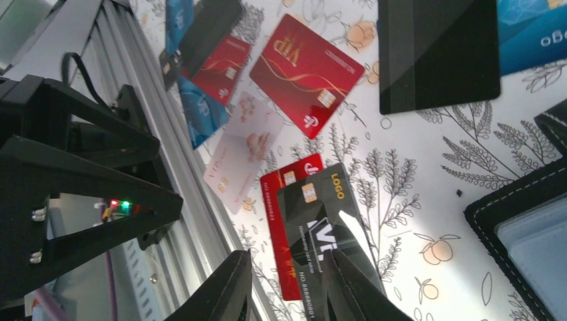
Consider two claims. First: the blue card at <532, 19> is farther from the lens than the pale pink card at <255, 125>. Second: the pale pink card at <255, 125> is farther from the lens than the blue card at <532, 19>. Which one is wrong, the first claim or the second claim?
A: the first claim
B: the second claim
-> A
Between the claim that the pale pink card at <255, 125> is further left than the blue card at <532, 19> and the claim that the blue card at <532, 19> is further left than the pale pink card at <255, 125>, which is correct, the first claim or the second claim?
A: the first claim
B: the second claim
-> A
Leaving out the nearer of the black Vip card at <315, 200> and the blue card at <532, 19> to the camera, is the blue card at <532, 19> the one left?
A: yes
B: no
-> B
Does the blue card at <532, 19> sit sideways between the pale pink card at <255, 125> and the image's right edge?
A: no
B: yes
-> B
